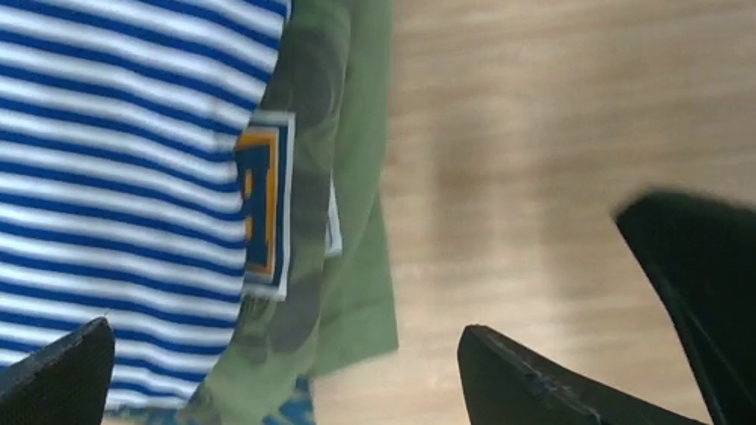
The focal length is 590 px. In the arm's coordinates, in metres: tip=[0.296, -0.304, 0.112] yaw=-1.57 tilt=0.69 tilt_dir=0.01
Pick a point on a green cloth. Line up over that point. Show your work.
Green cloth: at (331, 324)
Spot straight below the gripper: (293, 288)
Error right in the image: about 0.015 m
Error up in the image: about -0.021 m
Image right, in the arm's axes = (cos(yaw), sin(yaw)) = (cos(-1.57), sin(-1.57)) = (0.001, -1.000)
Image up, in the arm's axes = (-sin(yaw), cos(yaw)) = (1.000, 0.001)
Move = error right * image right + error up * image up = 0.015 * (0.001, -1.000) + (-0.021) * (1.000, 0.001) = (-0.021, -0.015) m
New position = tip + move = (0.296, -0.304) + (-0.021, -0.015) = (0.275, -0.319) m
Distance to move = sqrt((-0.021)^2 + (-0.015)^2) = 0.026 m
Already lined up (within 0.02 m)? 0.026 >= 0.02, so no
